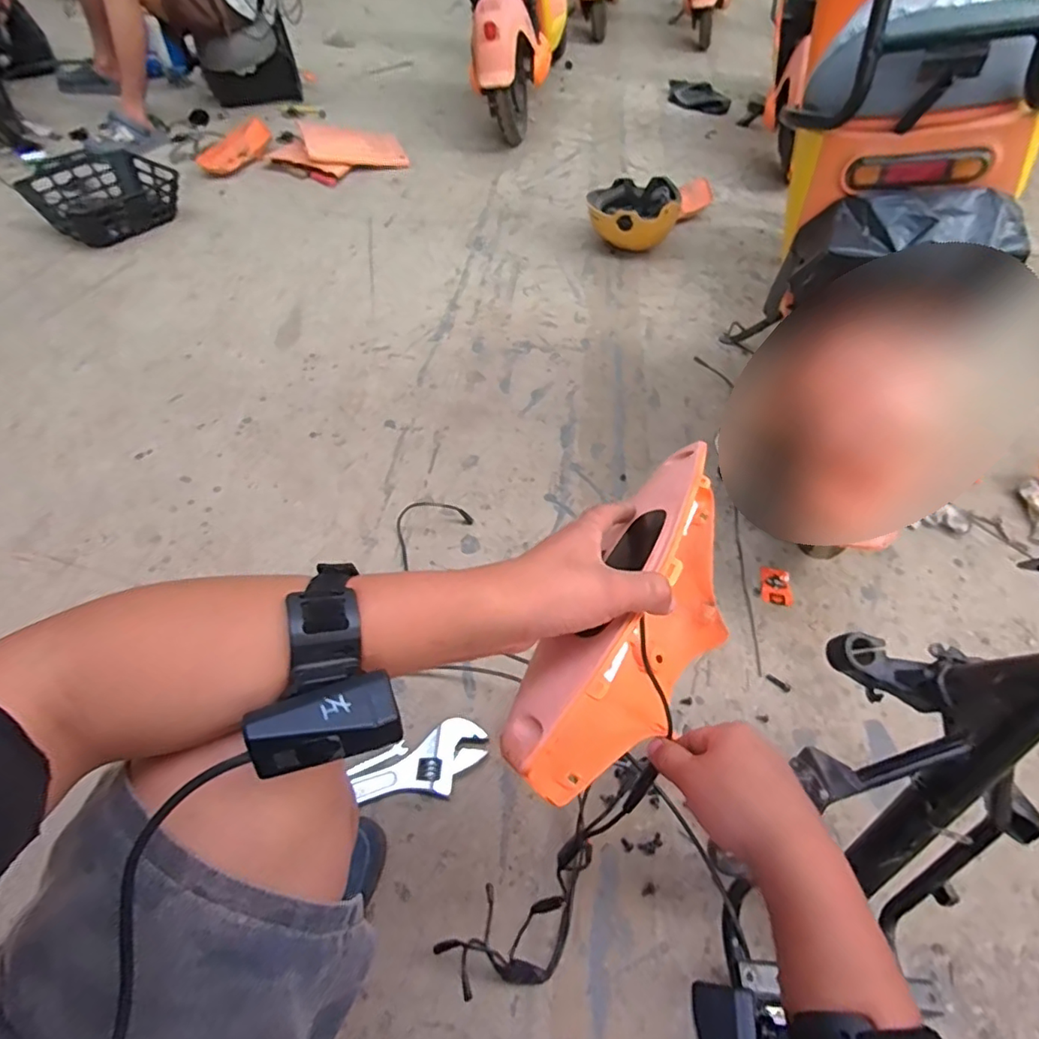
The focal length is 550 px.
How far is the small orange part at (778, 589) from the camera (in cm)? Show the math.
Edges: (776, 568), (776, 605)
Actual size ~ 6.4 cm
Size in the image = 605 - 568 = 37 px
Depth = focal length * actual size / size in the image = 550 * 6.4 / 37 = 95.1 cm
